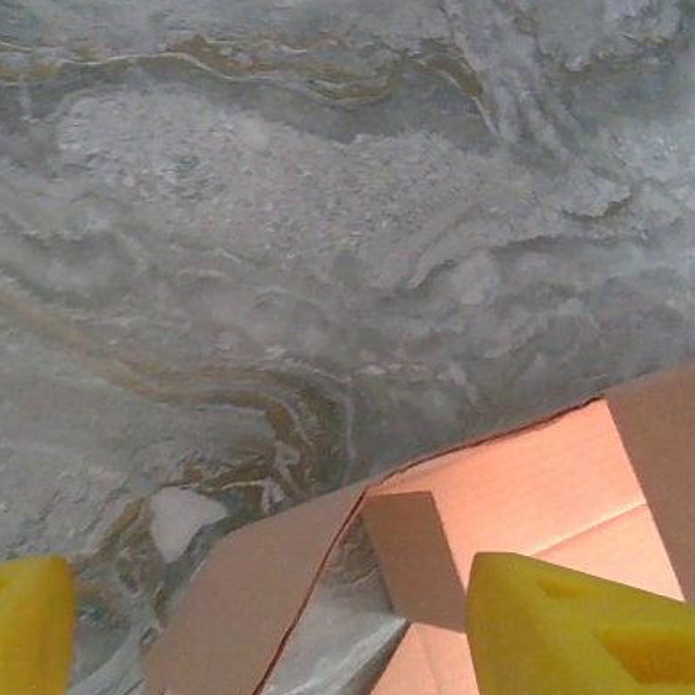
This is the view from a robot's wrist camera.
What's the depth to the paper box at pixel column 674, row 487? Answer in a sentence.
The depth is 0.112 meters.
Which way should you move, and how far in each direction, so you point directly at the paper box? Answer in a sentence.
The offset is 0.066 meters to the right and 0.001 meters up.
